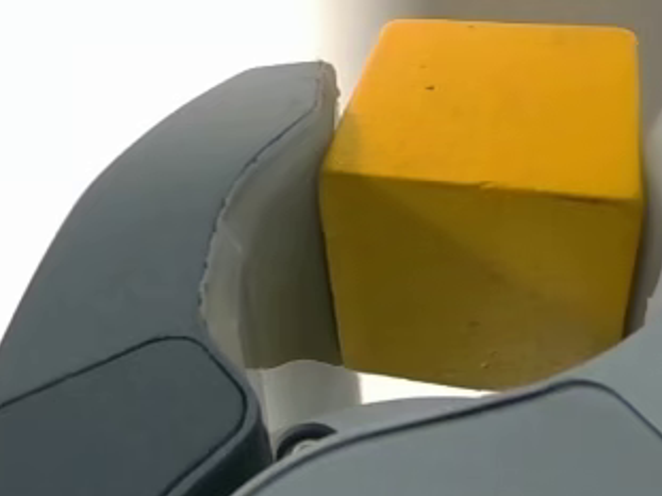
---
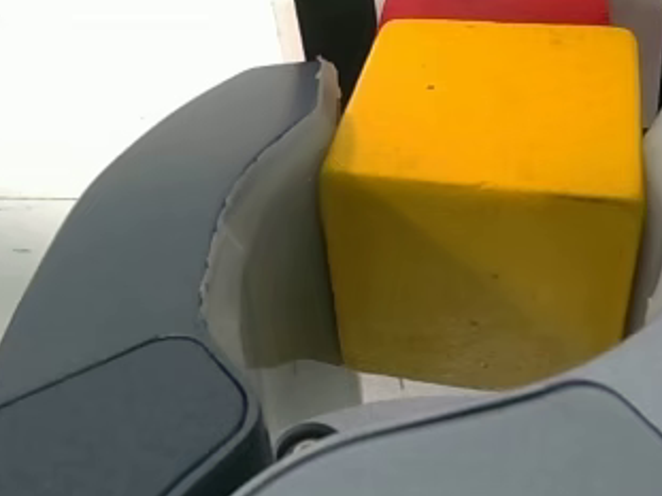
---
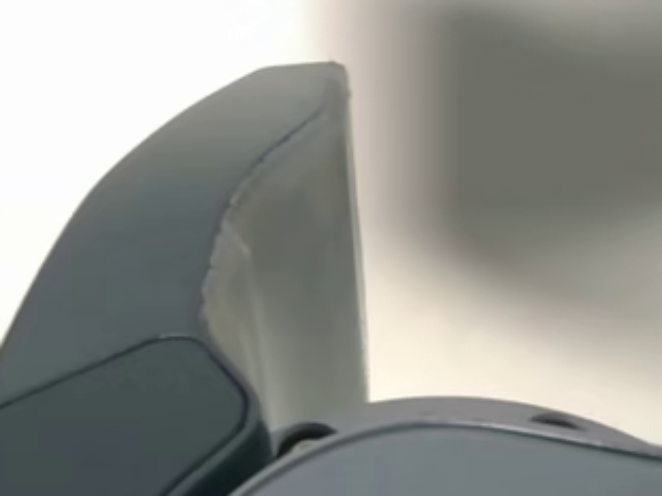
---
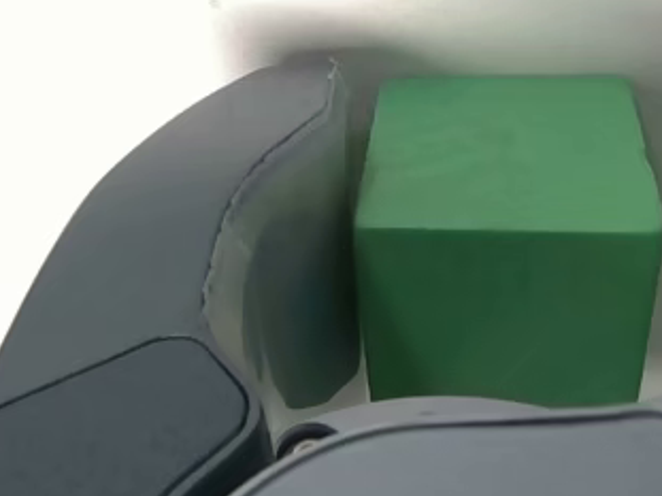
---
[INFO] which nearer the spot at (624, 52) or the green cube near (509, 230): The green cube near (509, 230)
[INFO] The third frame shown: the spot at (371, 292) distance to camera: 0.268m
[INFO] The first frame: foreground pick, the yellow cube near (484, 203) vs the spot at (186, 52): The yellow cube near (484, 203)
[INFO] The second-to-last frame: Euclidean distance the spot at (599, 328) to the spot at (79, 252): 0.209m
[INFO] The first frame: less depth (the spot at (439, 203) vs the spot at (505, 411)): The spot at (505, 411)
